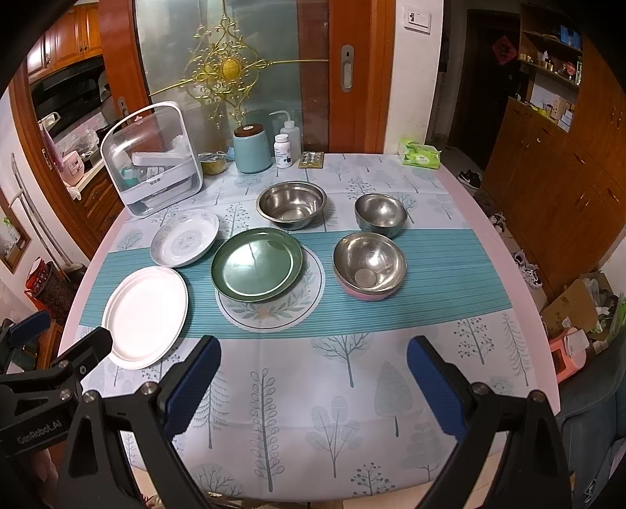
Question: In a horizontally flipped, selfie-style version of this photo, is the patterned shallow dish near (186, 237) on the left or right?
Answer: right

Question: If this photo were placed immediately to the left of another photo, would the patterned shallow dish near (186, 237) be closer to the join than to this photo's outer edge?
Answer: no

